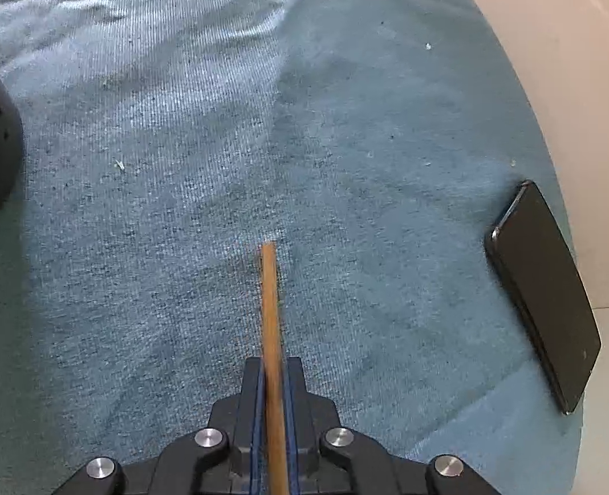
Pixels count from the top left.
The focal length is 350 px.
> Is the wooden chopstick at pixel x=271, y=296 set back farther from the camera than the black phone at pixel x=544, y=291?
No
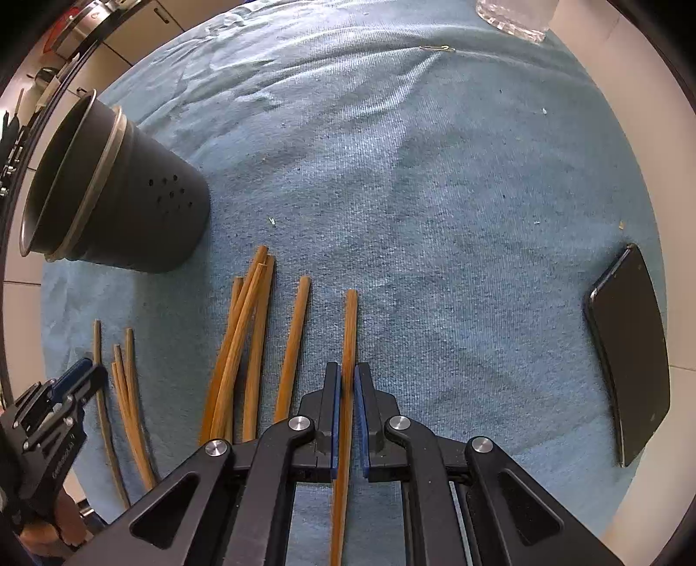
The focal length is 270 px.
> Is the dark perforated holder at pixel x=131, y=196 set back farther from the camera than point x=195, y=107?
No
